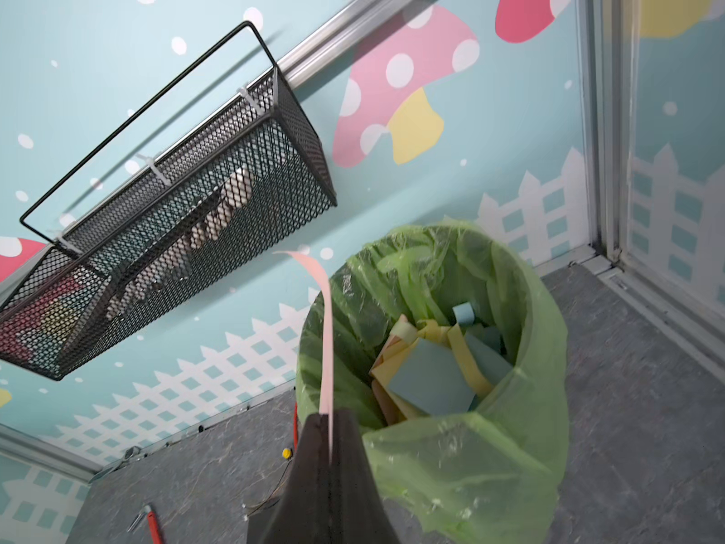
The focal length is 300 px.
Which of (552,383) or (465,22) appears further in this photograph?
(465,22)

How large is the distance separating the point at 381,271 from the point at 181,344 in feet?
1.401

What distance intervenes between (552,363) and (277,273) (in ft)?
1.251

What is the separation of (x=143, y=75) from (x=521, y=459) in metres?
0.473

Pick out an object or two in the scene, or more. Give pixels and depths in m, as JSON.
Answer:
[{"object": "crinkly green-bagged bin", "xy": [552, 339], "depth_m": 0.216}]

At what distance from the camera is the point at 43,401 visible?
22.28 inches

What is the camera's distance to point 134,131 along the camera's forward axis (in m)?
0.338

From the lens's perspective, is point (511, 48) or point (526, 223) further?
point (526, 223)

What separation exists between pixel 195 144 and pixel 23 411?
715 millimetres

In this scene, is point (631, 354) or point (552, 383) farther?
point (631, 354)

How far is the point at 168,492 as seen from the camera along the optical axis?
56.2 centimetres

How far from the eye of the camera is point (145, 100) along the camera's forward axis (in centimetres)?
32.3

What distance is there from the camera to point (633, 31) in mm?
344

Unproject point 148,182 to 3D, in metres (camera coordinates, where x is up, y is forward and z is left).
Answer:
(0.100, 0.334, 0.257)

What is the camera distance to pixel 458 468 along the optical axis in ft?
0.618

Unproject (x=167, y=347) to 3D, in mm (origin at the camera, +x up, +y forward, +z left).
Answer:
(-133, 538, 370)

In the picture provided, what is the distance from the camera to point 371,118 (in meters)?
0.374

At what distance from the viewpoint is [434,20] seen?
0.332 meters
